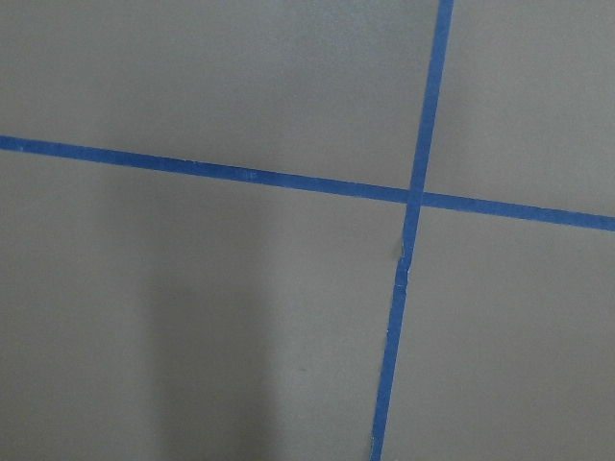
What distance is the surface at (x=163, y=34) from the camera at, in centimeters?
31.5
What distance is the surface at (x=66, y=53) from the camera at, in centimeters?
31.8
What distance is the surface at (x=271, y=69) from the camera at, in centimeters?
31.6
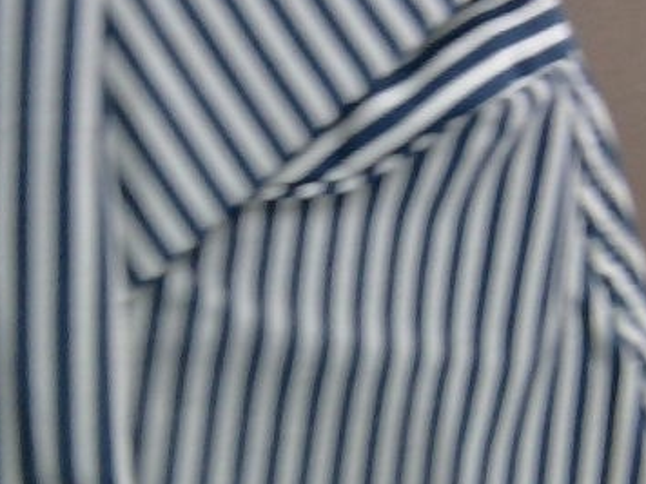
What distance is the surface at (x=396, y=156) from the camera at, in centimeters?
15.4
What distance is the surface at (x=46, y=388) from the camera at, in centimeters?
13.4
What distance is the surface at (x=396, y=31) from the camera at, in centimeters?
15.4
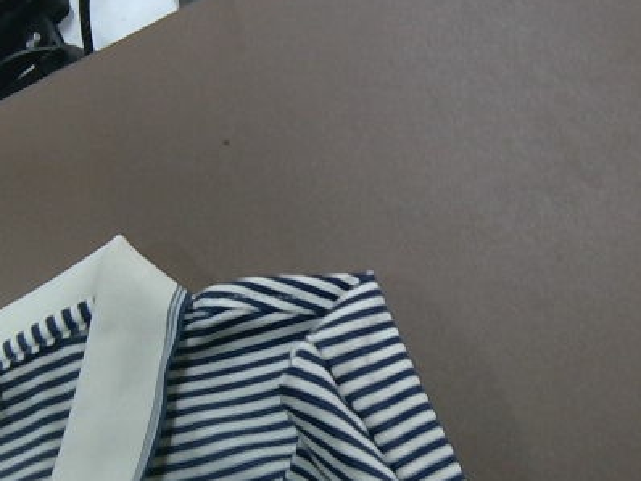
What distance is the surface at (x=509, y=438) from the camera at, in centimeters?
24.0
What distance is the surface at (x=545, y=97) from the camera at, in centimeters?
28.1
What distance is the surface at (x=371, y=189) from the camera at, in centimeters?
29.0
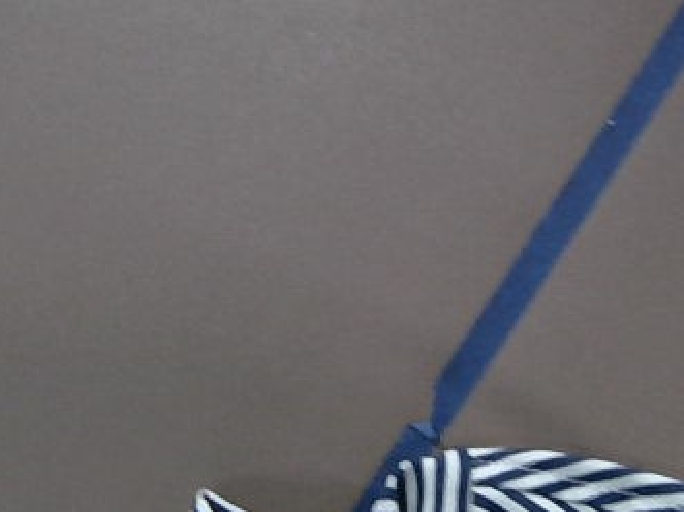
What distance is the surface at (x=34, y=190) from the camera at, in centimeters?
29.7
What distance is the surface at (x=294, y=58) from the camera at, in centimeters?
28.3
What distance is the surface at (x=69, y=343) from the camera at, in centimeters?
28.7
